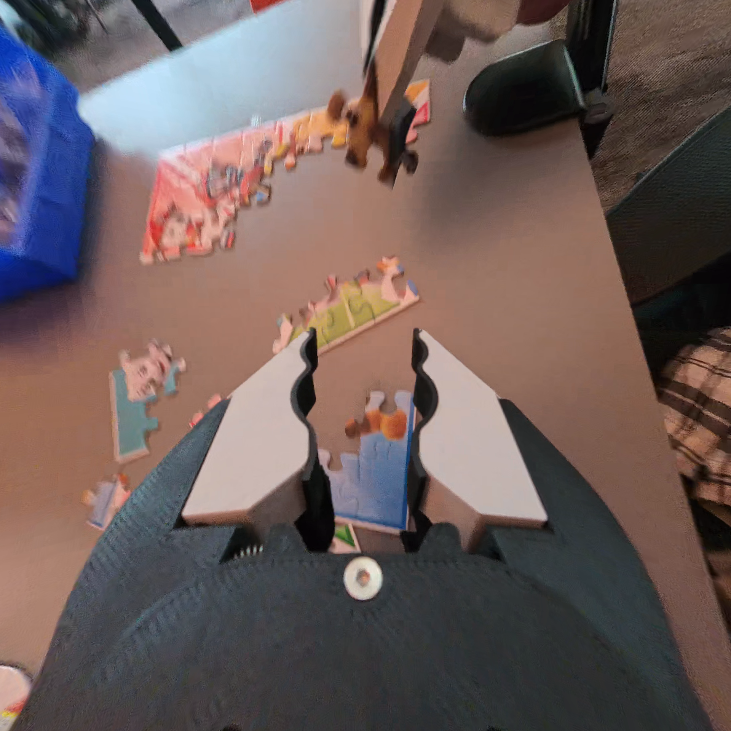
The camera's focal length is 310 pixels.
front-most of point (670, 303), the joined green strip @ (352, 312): The joined green strip @ (352, 312).
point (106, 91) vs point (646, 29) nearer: Point (106, 91).
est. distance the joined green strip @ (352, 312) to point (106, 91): 42.9 cm.
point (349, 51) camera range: 26.3 cm.
